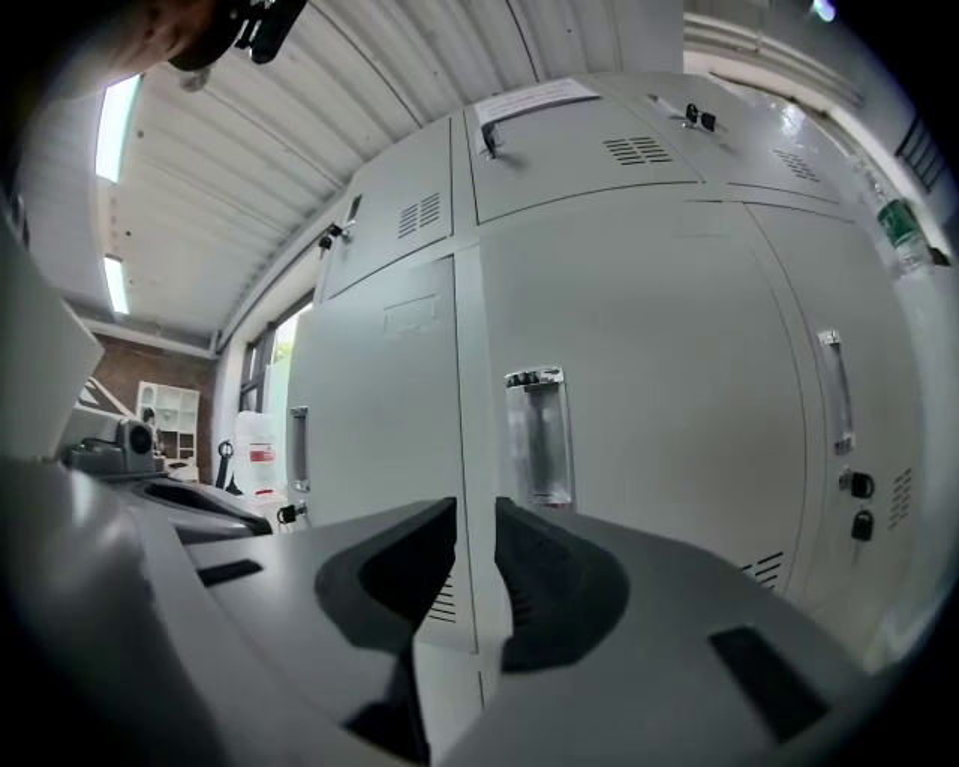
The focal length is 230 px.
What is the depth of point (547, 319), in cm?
17.0
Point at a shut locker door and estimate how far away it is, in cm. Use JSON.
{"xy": [660, 448], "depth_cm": 12.5}
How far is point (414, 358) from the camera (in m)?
0.213
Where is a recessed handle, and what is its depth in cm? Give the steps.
Position in the image: (538, 439)
Endpoints: (510, 442), (569, 437)
Apparent span = √((569 − 510)² + (442 − 437)²) = 59 px
Real span ≈ 4.3 cm
Depth = focal length × real span / apparent span = 230 × 4.3 / 59 = 16.8 cm
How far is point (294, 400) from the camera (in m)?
0.258
